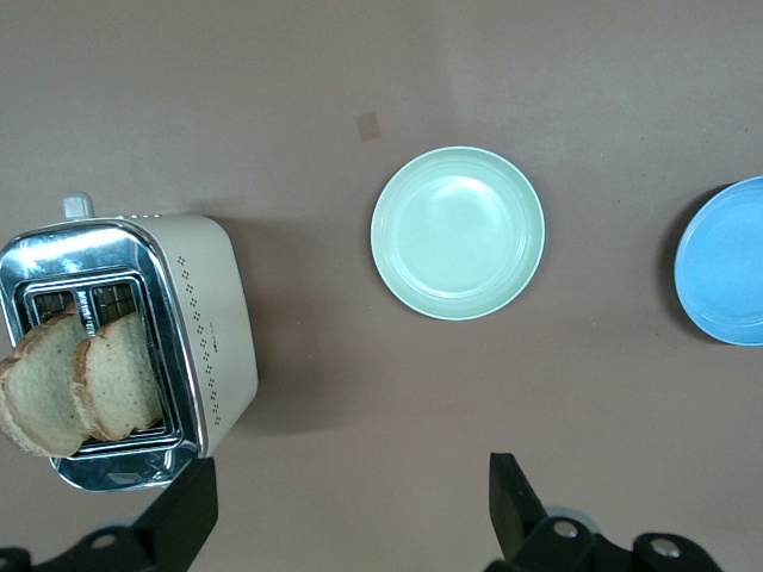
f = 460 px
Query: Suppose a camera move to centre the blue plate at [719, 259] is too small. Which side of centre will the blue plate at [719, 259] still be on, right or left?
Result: Right.
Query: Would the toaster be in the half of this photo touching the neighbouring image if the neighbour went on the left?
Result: Yes.
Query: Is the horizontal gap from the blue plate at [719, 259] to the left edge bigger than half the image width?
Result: Yes.
